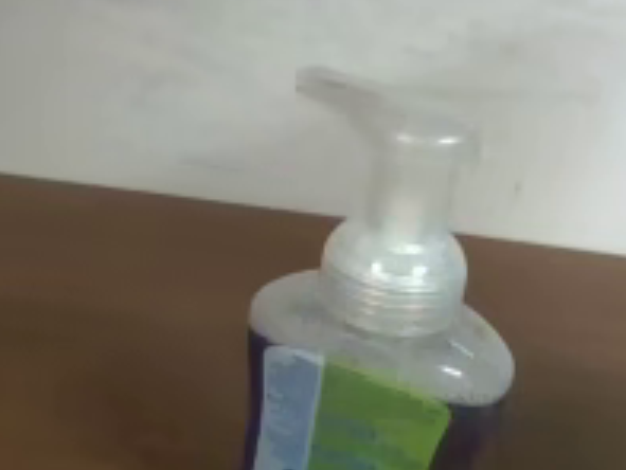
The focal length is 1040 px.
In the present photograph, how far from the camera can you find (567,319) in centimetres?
55.4

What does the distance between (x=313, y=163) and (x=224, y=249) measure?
0.287 feet

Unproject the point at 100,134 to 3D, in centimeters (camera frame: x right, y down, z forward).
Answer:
(-12.6, -5.8, 61.8)

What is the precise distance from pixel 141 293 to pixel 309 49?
17.8 centimetres

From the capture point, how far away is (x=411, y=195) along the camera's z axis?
0.29 m

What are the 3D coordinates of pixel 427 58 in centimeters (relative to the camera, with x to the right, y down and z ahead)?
(6.4, -9.9, 59.7)

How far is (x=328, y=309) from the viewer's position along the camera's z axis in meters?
0.30

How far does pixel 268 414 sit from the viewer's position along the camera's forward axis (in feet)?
1.02

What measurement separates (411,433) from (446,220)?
62 millimetres

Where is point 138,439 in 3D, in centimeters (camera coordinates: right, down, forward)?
(-6.9, 8.1, 40.3)

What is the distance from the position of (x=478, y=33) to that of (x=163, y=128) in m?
0.19

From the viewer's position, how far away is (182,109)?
611mm

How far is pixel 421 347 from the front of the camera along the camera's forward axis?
0.29 m

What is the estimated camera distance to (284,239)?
59.8cm

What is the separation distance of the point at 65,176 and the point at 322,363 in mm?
378

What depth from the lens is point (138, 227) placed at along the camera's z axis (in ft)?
1.92

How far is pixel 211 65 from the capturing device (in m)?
0.60
